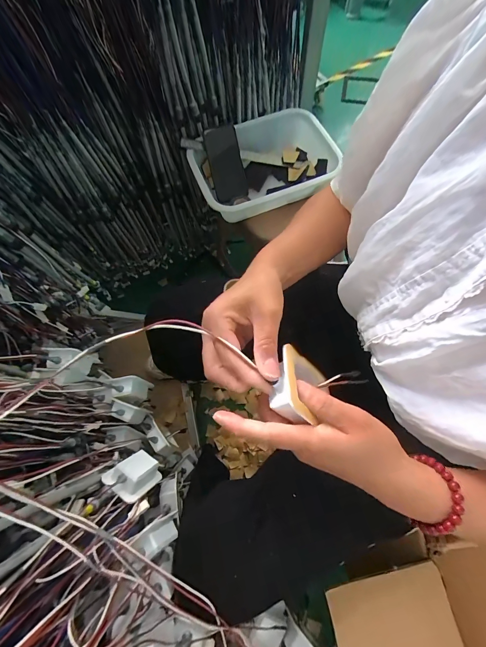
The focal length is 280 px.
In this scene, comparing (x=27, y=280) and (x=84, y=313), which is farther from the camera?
(x=84, y=313)

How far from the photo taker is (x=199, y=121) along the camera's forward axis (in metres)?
0.652

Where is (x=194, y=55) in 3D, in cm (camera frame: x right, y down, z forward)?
(-9.8, -54.0, 56.8)

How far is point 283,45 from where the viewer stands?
2.061 ft

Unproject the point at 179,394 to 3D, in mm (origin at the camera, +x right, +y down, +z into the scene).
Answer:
(-202, 227, 903)

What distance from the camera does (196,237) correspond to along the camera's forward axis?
102.7 centimetres

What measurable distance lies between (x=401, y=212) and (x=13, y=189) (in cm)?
81.3

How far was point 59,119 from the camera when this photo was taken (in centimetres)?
55.8

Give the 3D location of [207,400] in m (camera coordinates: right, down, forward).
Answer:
(-0.125, 0.272, 0.996)

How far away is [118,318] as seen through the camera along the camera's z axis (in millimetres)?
949

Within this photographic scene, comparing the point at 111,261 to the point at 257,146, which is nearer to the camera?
the point at 257,146

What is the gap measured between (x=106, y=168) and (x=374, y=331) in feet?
2.396

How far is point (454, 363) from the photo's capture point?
8.70 inches

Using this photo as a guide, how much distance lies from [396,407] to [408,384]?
0.094ft

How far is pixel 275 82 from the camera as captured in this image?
677 mm

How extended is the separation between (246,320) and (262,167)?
0.626 meters

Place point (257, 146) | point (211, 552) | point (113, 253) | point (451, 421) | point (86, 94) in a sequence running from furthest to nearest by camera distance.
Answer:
point (113, 253) > point (257, 146) > point (86, 94) > point (211, 552) > point (451, 421)

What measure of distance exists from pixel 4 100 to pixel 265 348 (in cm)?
69.6

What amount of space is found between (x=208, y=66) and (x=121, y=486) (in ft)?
2.702

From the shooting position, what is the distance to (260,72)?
636 mm

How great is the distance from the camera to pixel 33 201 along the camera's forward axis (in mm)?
687

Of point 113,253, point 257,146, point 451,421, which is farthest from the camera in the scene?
point 113,253

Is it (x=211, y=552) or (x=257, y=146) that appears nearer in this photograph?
(x=211, y=552)
